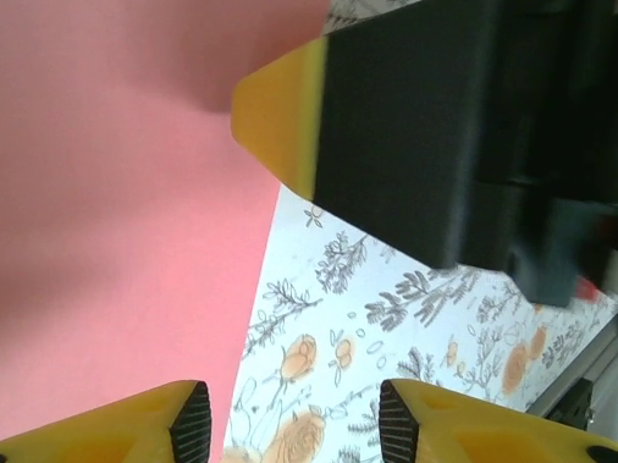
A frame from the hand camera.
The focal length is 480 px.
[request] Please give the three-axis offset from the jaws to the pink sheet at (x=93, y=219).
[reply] Estimate: 51 mm to the left, 20 mm up and 41 mm forward.
